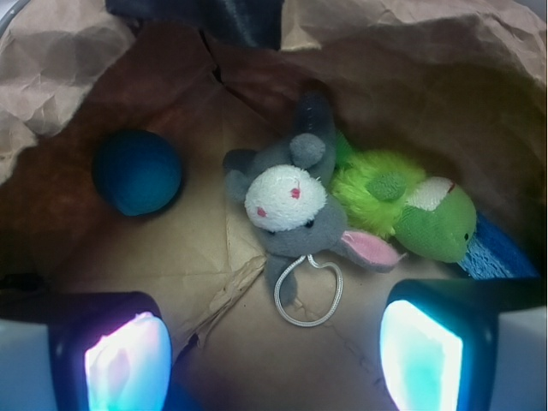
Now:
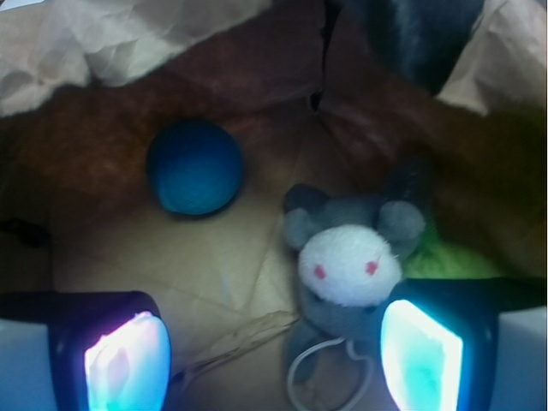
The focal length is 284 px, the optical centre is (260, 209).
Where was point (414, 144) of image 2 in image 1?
[307, 82]
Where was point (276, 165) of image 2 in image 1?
[207, 143]
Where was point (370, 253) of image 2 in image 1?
[290, 182]
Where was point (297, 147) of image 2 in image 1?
[219, 120]
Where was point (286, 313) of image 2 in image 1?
[259, 257]
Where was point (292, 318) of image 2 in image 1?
[264, 258]
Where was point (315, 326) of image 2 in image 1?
[280, 255]
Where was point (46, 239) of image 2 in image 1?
[40, 282]
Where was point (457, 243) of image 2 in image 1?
[368, 149]
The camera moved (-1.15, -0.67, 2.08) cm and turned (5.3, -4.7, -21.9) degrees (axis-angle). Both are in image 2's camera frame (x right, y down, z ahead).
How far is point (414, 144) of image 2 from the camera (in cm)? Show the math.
In image 1: (307, 82)
Lens distortion: small
With the camera's turn undone = (307, 82) rotated by (-5.3, 4.7, 21.9) degrees = (368, 140)
Disparity in x = 368 - 414 = -46 px
Pixels from centre = 368 - 260 = 108 px
Depth = (focal length * move right - pixels from centre * move ahead) / disparity = (284 * (-1.15) - 108 * 2.08) / (-46) = (-326.6 - 224.64) / (-46) = -551.24 / (-46) = 12.0 cm
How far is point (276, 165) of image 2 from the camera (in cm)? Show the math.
In image 1: (207, 143)
Lens distortion: small
With the camera's turn undone = (207, 143) rotated by (-5.3, 4.7, 21.9) degrees = (254, 160)
Disparity in x = 254 - 276 = -22 px
Pixels from centre = 254 - 260 = -6 px
Depth = (focal length * move right - pixels from centre * move ahead) / disparity = (284 * (-1.15) - (-6) * 2.08) / (-22) = (-326.6 - (-12.48)) / (-22) = -314.12 / (-22) = 14.3 cm
